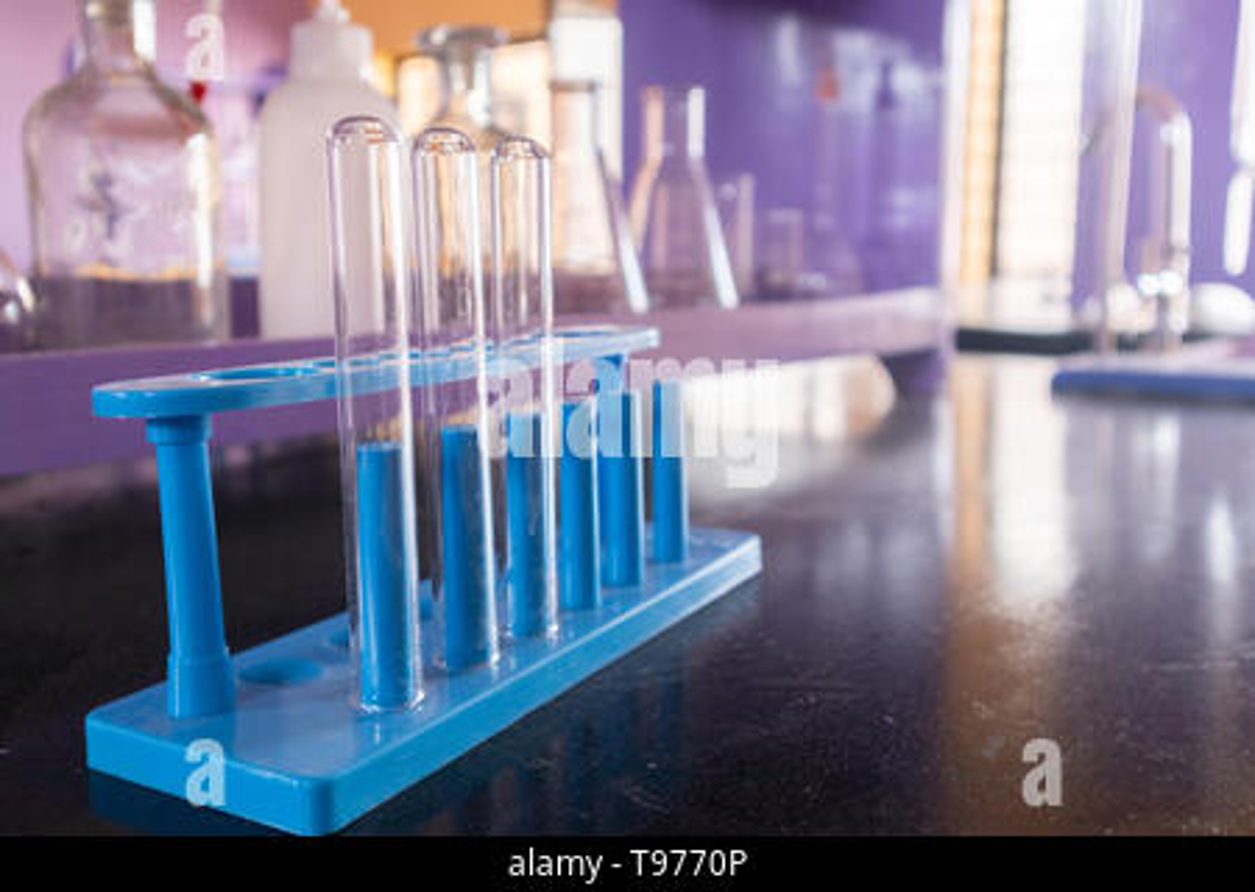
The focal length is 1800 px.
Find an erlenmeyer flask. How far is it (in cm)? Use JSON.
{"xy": [589, 213], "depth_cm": 93.4}
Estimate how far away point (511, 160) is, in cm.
51.1
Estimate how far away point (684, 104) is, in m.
1.014
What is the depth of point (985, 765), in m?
0.470
